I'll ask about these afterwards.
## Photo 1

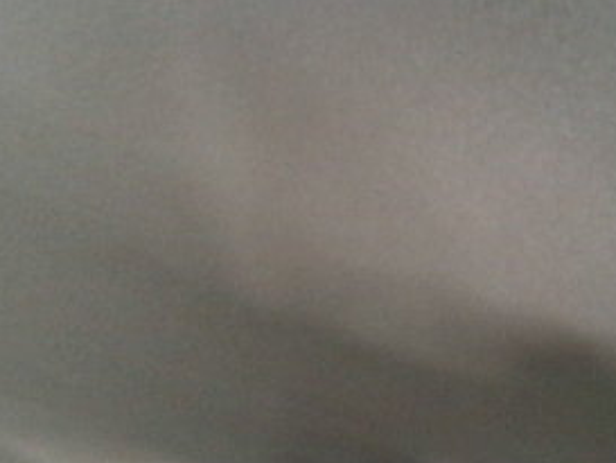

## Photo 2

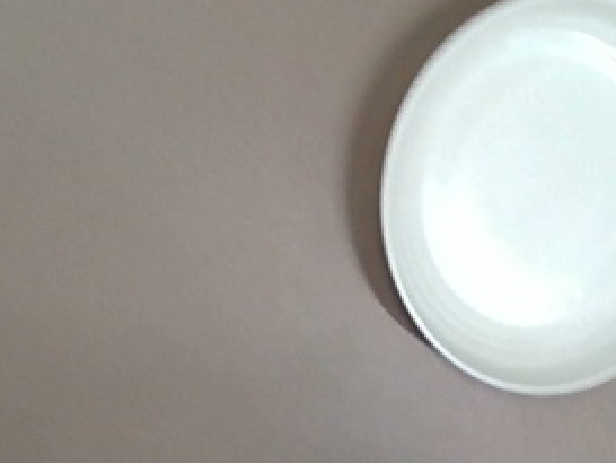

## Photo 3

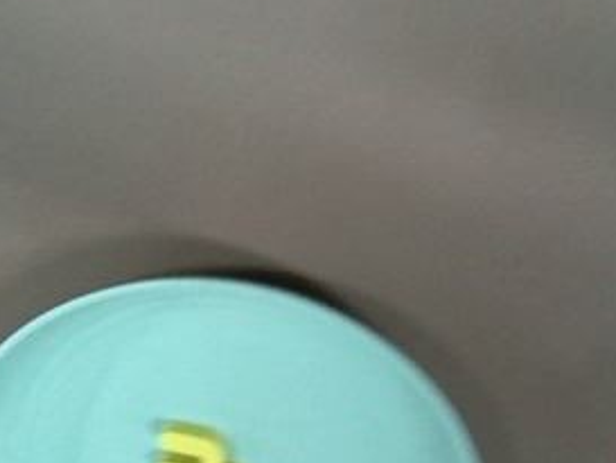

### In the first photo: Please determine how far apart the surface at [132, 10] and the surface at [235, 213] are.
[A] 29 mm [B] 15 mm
[A]

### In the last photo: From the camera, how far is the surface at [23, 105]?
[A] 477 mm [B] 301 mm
[B]

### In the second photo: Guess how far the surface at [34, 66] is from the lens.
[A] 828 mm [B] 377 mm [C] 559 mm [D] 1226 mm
[B]

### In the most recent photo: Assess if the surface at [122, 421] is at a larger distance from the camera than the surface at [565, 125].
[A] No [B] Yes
[B]

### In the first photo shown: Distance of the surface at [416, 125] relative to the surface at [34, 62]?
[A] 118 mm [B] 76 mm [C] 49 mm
[C]

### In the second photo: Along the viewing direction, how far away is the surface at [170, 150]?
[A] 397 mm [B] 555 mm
[A]

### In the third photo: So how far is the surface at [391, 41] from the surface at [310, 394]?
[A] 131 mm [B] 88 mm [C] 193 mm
[A]

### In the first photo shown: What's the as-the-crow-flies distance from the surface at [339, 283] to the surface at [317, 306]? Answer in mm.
6 mm

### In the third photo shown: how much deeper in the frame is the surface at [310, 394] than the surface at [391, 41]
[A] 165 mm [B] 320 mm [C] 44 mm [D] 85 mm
[C]

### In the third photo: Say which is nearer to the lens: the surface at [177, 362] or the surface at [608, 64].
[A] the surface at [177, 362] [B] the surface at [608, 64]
[B]

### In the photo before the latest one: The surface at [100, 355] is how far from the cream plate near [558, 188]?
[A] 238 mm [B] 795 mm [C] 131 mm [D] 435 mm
[A]

